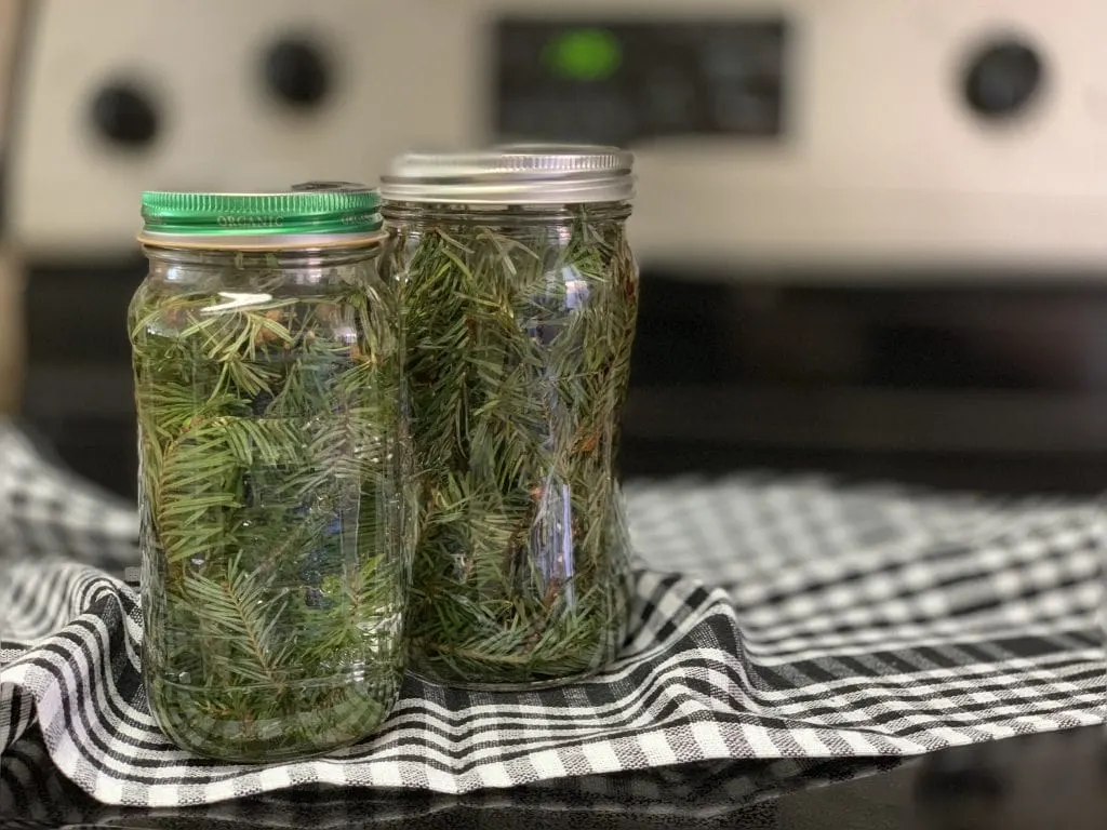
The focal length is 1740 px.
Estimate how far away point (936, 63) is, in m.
0.84
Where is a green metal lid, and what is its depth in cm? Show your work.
Position in the image: (262, 214)
Edge pixels: (142, 216), (378, 212)
Size in pixels = √((378 − 142)² + (216 − 212)²) = 236 px
Actual size ≈ 7.5 cm
Distance from the camera = focal length × actual size ÷ size in pixels = 1740 × 7.5 ÷ 236 = 55.3 cm
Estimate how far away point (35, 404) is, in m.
0.94
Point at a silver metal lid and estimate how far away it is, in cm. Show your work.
Position in the image: (511, 175)
Edge pixels: (381, 179), (629, 173)
Size in pixels = √((629 − 381)² + (179 − 173)²) = 248 px
Actual size ≈ 8.7 cm
Distance from the camera = focal length × actual size ÷ size in pixels = 1740 × 8.7 ÷ 248 = 61.0 cm
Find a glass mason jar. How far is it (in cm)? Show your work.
Position in the image: (270, 470)
Edge pixels: (266, 196), (279, 758)
Size in pixels = √((279 − 266)² + (758 − 196)²) = 562 px
Actual size ≈ 18.6 cm
Distance from the camera = focal length × actual size ÷ size in pixels = 1740 × 18.6 ÷ 562 = 57.6 cm
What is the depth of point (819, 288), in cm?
87.6
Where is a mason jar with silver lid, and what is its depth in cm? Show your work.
Position in the image: (514, 406)
Edge pixels: (514, 145), (522, 685)
Size in pixels = √((522 − 514)² + (685 − 145)²) = 540 px
Actual size ≈ 19.6 cm
Distance from the camera = focal length × actual size ÷ size in pixels = 1740 × 19.6 ÷ 540 = 63.2 cm
